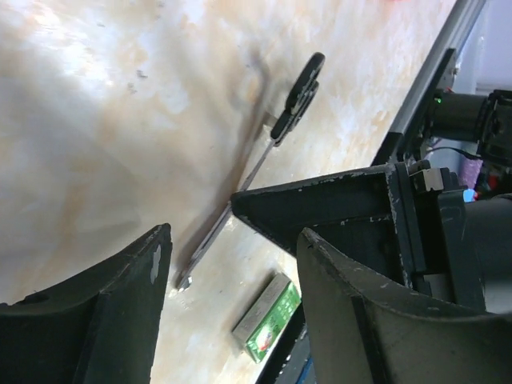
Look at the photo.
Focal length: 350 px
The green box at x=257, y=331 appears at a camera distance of 243 mm.
